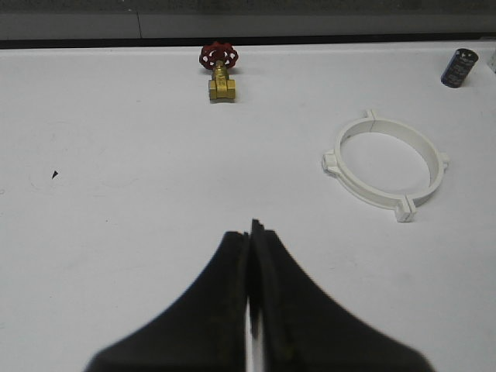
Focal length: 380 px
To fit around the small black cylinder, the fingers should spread 29 mm.
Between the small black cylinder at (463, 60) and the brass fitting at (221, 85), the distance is 325 mm.
